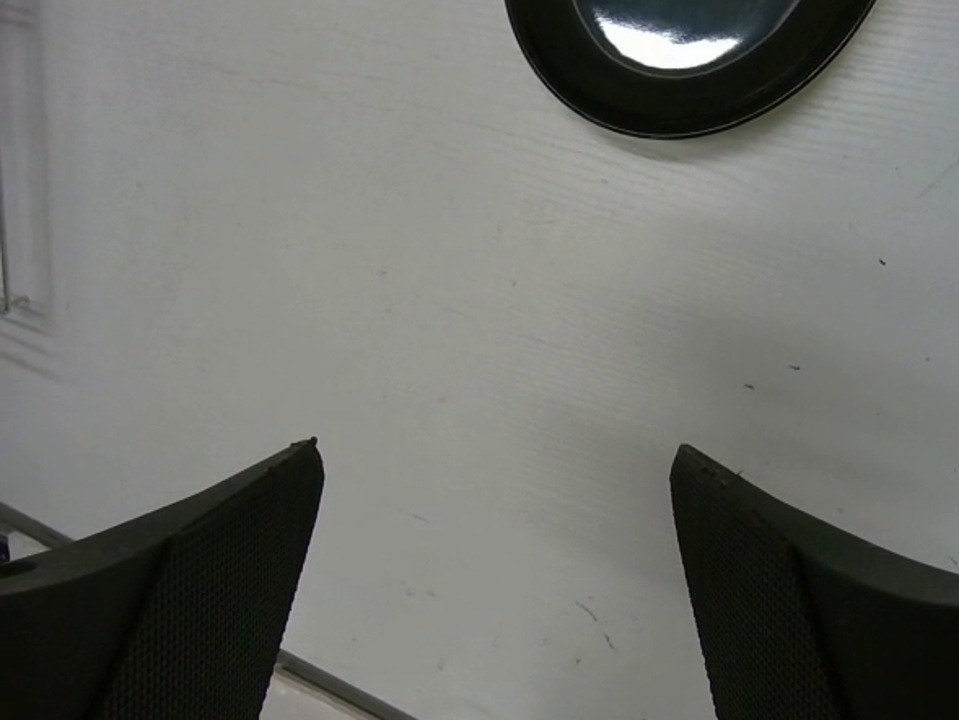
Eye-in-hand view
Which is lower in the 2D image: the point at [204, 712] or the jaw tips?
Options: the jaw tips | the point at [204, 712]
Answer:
the point at [204, 712]
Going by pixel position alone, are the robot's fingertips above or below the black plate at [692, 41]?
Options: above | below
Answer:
below
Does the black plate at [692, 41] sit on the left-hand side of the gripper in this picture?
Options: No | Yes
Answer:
No
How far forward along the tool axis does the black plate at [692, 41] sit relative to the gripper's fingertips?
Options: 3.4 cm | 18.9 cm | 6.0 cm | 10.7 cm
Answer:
18.9 cm
